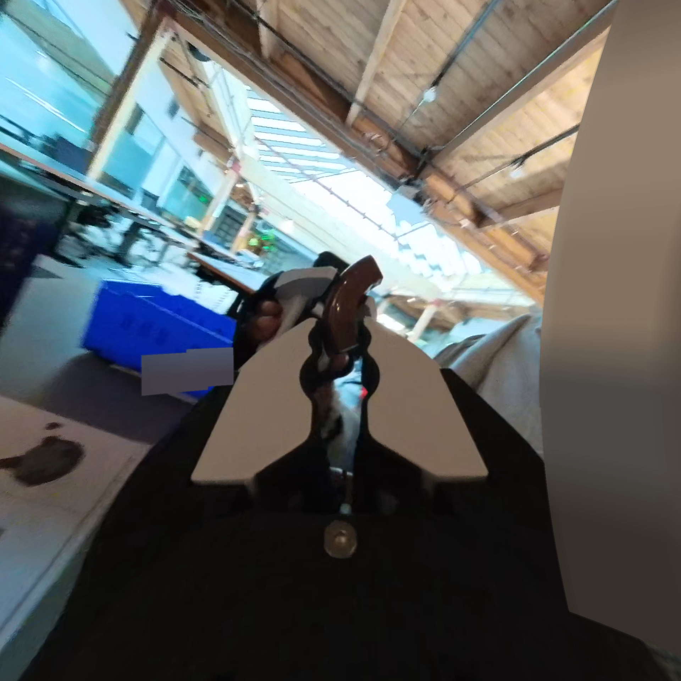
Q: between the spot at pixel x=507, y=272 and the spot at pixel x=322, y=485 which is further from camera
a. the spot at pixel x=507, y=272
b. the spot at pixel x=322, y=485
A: a.
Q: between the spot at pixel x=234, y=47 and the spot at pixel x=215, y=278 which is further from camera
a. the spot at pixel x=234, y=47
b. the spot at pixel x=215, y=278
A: a.
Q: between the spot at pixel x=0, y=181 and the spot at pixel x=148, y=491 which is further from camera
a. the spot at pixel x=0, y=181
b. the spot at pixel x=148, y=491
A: a.
